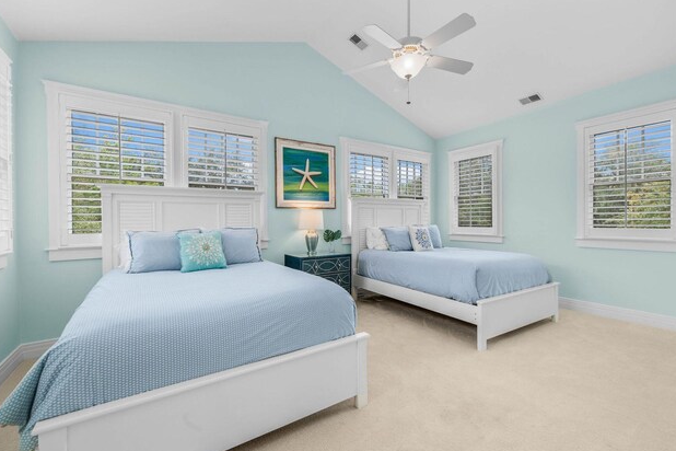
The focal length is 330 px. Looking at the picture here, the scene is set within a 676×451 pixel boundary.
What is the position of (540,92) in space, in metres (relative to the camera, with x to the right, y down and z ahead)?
(2.56, -1.68, 4.17)

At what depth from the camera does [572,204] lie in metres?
4.15

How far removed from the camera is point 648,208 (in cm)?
357

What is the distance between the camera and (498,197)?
16.2ft

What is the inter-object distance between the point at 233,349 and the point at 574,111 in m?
4.73

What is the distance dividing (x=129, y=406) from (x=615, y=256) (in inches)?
187

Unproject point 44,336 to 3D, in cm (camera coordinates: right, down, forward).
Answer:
(-262, 99, 293)

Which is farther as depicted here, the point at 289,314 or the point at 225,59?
the point at 225,59

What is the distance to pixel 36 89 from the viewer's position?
9.43ft

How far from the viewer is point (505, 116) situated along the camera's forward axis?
4775mm

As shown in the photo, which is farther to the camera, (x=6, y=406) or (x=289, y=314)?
(x=289, y=314)

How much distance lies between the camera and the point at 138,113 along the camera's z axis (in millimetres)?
3301

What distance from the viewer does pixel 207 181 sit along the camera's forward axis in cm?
371

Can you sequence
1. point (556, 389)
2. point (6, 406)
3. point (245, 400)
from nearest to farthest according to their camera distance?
1. point (6, 406)
2. point (245, 400)
3. point (556, 389)

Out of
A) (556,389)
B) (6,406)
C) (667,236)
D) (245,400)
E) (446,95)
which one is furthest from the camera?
(446,95)

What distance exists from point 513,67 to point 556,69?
1.47 feet

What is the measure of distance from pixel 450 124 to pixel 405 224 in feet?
5.80

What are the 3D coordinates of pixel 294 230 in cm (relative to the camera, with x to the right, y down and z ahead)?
(-57, 7, 437)

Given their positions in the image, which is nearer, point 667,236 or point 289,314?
point 289,314

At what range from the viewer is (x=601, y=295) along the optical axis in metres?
3.91

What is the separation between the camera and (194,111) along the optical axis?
3.60 m

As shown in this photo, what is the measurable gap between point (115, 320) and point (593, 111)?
16.6 feet

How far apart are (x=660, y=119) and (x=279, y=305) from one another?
4.36 metres
